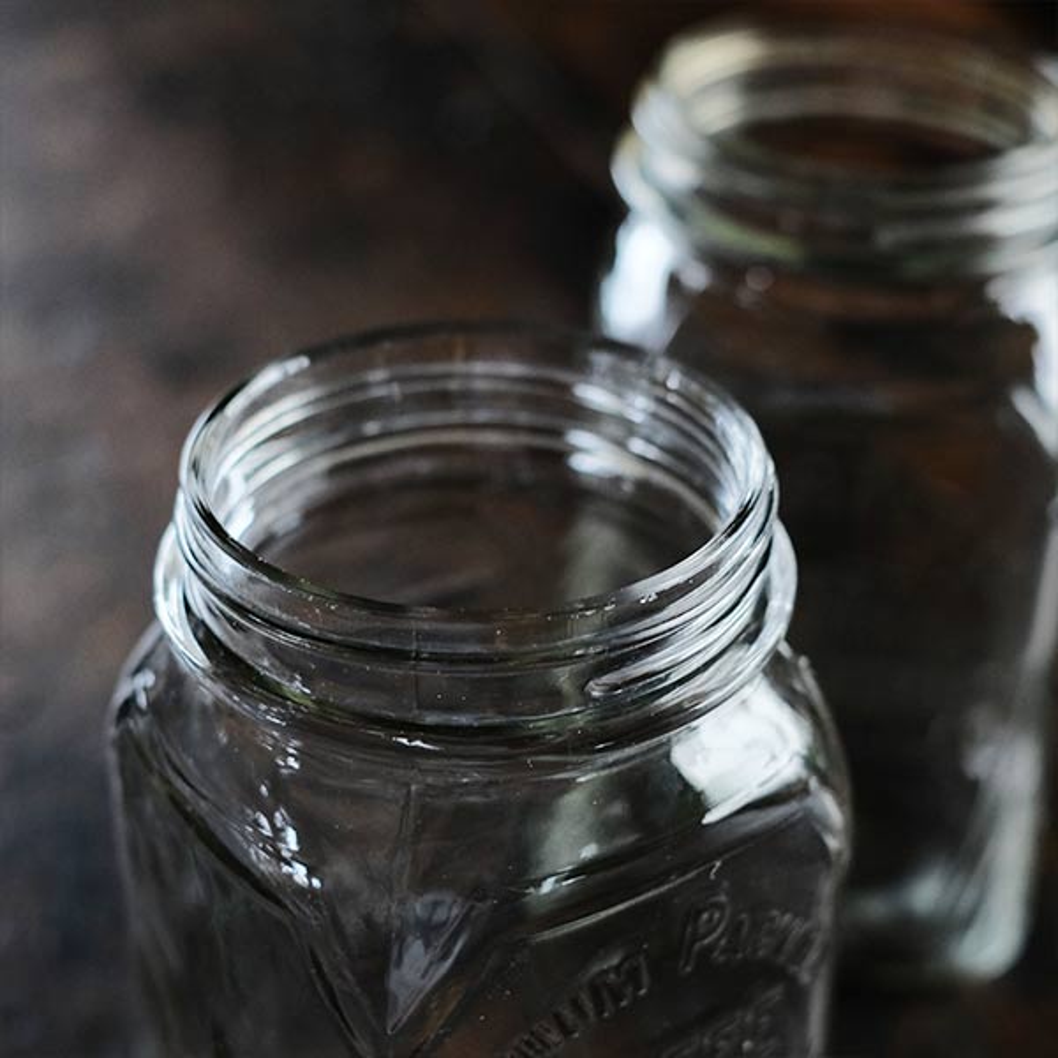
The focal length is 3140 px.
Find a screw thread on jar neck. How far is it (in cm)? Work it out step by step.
Position in the image: (468, 644)
Edges: (177, 522), (790, 554)
Size in the image = sqrt((790 - 177)^2 + (554 - 522)^2) = 614 px
Physical size: about 7.8 cm
Distance = focal length * physical size / size in the image = 3140 * 7.8 / 614 = 39.9 cm
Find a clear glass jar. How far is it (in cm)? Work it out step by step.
Position in the image: (478, 720)
Edges: (388, 334), (552, 1053)
Size in the image = sqrt((552 - 388)^2 + (1053 - 334)^2) = 737 px
Physical size: about 9.4 cm
Distance = focal length * physical size / size in the image = 3140 * 9.4 / 737 = 40.0 cm
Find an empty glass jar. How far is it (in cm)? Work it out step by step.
Position in the image: (880, 413)
Edges: (810, 32), (986, 970)
Size in the image = sqrt((986 - 810)^2 + (970 - 32)^2) = 954 px
Physical size: about 15.8 cm
Distance = focal length * physical size / size in the image = 3140 * 15.8 / 954 = 52.0 cm
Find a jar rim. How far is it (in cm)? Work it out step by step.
Position in the image: (489, 630)
Edges: (171, 535), (780, 529)
Size in the image = sqrt((780 - 171)^2 + (535 - 529)^2) = 609 px
Physical size: about 7.4 cm
Distance = focal length * physical size / size in the image = 3140 * 7.4 / 609 = 38.2 cm
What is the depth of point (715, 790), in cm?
39.7
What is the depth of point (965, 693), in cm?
53.3
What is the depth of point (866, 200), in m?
0.481
